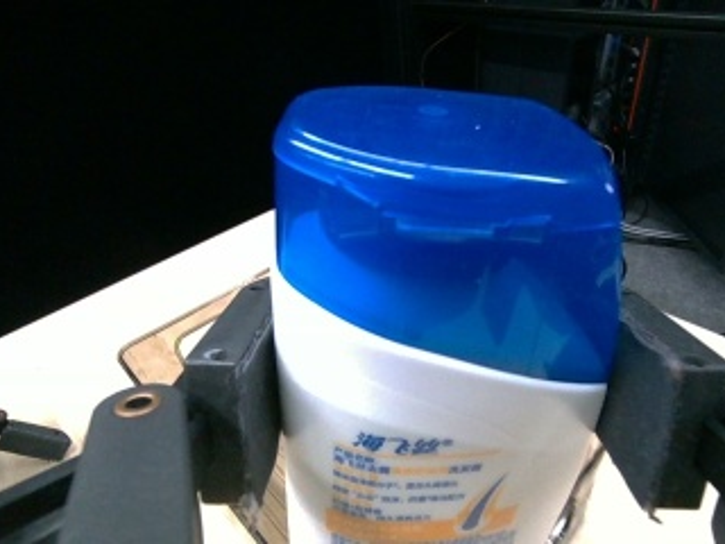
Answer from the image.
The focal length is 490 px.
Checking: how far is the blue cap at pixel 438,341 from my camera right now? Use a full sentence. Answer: From the look of it, the blue cap at pixel 438,341 is 6.4 centimeters from the camera.
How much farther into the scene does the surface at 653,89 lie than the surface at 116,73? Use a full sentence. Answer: Relative to the surface at 116,73, the surface at 653,89 is further back by 83.6 centimeters.
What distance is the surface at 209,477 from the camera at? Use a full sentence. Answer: The range from the camera to the surface at 209,477 is 7.4 centimeters.
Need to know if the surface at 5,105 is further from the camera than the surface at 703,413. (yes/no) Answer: yes
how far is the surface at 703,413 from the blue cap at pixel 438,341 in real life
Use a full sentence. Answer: The vector from the blue cap at pixel 438,341 to the surface at 703,413 has a length of 3.9 centimeters.
